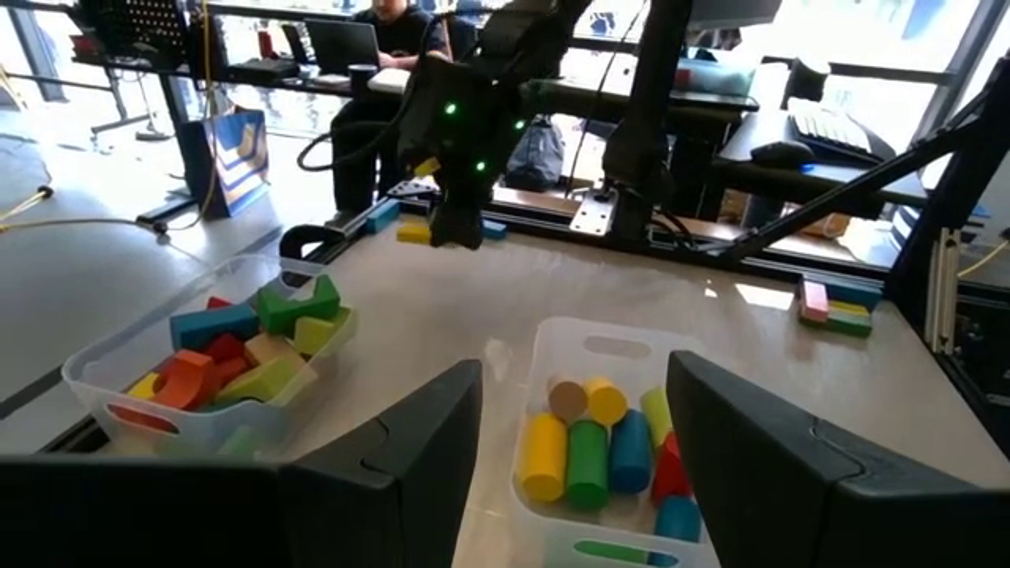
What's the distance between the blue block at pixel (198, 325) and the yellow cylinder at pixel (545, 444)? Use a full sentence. The direct distance between the blue block at pixel (198, 325) and the yellow cylinder at pixel (545, 444) works out to 288 millimetres.
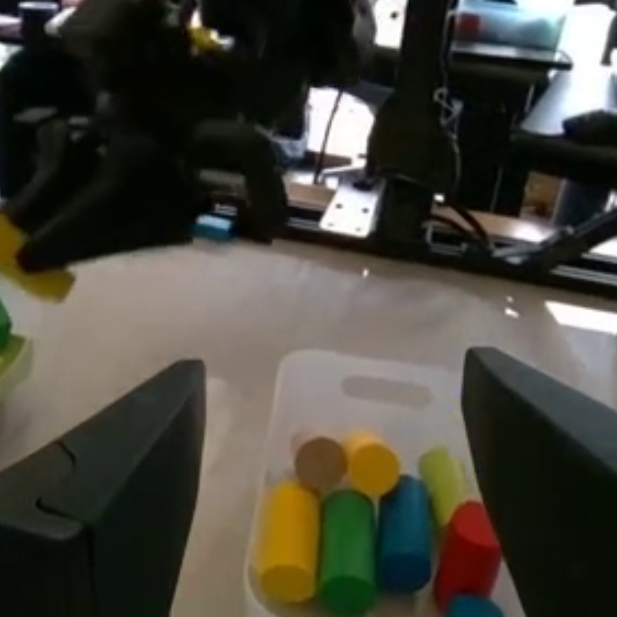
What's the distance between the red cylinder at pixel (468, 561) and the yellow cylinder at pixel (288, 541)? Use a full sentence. The direct distance between the red cylinder at pixel (468, 561) and the yellow cylinder at pixel (288, 541) works out to 91 millimetres.
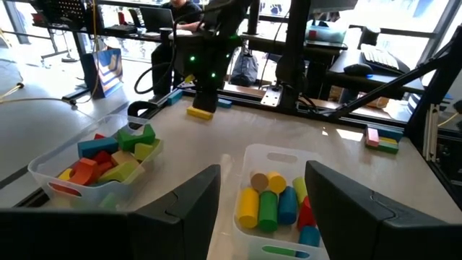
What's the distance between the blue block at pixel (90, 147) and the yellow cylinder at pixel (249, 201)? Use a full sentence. The direct distance between the blue block at pixel (90, 147) and the yellow cylinder at pixel (249, 201) works out to 287 millimetres.
